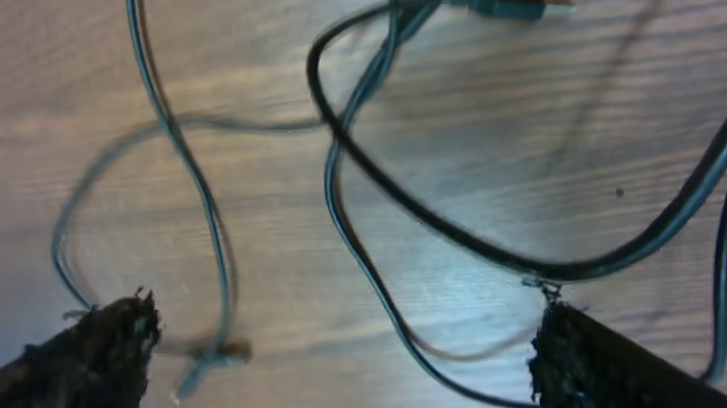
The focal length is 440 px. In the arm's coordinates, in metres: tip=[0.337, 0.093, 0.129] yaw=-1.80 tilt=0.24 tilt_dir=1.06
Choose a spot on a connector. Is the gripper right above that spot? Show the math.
Connector: pixel (510, 0)
Going straight down, the gripper lands at: (414, 135)
Offset right in the image ≈ 0.037 m
Offset up in the image ≈ 0.064 m
Image right, in the arm's axes = (cos(yaw), sin(yaw)) = (cos(-1.80), sin(-1.80)) = (-0.227, -0.974)
Image up, in the arm's axes = (-sin(yaw), cos(yaw)) = (0.974, -0.227)
Move = offset right * image right + offset up * image up = 0.037 * (-0.227, -0.974) + 0.064 * (0.974, -0.227) = (0.054, -0.051) m
Target = tip + move = (0.337, 0.093) + (0.054, -0.051) = (0.391, 0.042) m
Distance to move = sqrt(0.054^2 + (-0.051)^2) = 0.074 m
Lined up (within 0.02 m)? 0.074 >= 0.02, so no
